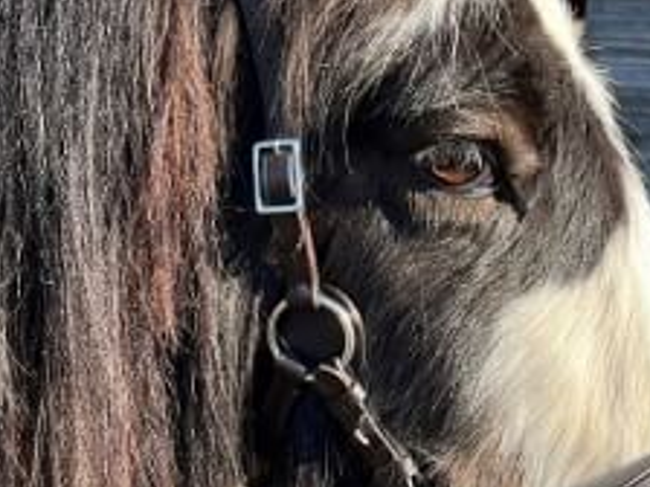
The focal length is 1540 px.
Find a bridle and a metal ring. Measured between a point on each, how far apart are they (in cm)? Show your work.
Bridle: pixel (346, 401), depth ≈ 96.9 cm
Metal ring: pixel (288, 352), depth ≈ 97.0 cm
Gap in the image plane ≈ 4.8 cm
Depth gap = 97.0 - 96.9 = 0.1 cm
Distance = √(gap in the image plane² + depth gap²) = √(4.8² + 0.1²) = 4.8 cm
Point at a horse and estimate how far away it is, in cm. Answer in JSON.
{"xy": [161, 244], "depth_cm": 96.0}
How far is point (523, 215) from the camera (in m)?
0.95
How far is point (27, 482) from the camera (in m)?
0.99
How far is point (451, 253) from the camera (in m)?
0.95
